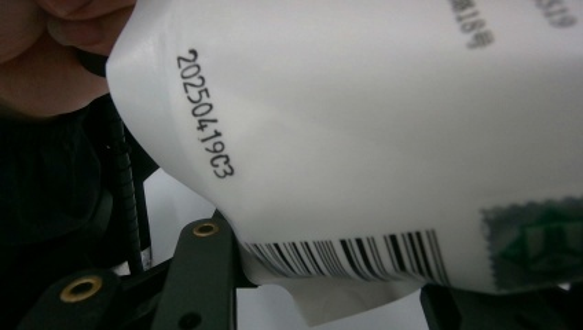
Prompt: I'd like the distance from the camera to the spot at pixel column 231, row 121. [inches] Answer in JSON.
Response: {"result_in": 2.5}

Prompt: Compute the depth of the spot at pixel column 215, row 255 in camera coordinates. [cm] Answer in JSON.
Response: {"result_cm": 7.3}

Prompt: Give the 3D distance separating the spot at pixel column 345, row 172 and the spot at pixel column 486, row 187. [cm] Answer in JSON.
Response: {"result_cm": 2.4}

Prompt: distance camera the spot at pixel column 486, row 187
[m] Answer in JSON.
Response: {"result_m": 0.051}

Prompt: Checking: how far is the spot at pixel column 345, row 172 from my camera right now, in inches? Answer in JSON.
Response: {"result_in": 2.3}

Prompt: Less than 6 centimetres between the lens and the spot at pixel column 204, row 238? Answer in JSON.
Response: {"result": false}

